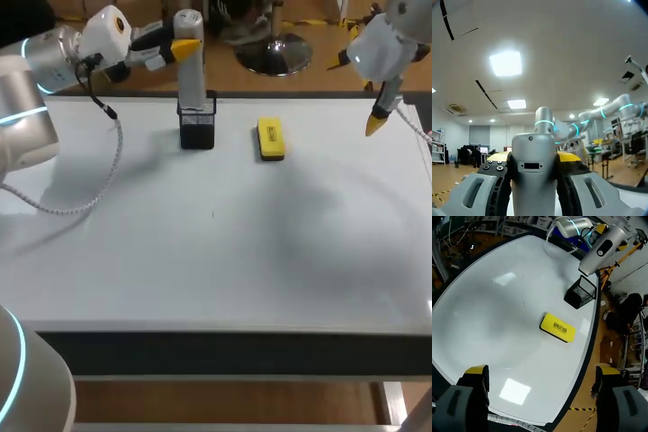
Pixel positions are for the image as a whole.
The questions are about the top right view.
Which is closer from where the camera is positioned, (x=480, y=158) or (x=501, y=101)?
(x=501, y=101)

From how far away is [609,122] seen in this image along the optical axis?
426.4cm

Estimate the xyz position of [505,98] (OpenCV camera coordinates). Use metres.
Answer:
(-1.116, -0.317, 2.913)

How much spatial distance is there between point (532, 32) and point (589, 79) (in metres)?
1.973

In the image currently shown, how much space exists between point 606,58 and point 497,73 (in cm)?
253.9

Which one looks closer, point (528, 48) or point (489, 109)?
point (528, 48)

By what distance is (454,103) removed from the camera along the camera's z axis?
8.344 ft

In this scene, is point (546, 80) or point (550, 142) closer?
point (550, 142)

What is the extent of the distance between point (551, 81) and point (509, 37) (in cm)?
152.4

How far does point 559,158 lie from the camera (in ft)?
0.277

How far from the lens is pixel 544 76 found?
223.5 cm

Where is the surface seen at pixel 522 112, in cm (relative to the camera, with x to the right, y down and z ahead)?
(-73.9, 18.2, 403.2)

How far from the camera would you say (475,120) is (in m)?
4.086

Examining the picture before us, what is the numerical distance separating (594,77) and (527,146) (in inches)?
112.13

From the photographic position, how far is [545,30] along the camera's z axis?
3.824 feet

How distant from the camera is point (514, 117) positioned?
4242mm

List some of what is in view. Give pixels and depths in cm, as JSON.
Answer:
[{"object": "probe", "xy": [533, 180], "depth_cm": 6.9}]

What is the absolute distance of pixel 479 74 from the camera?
1.792 metres
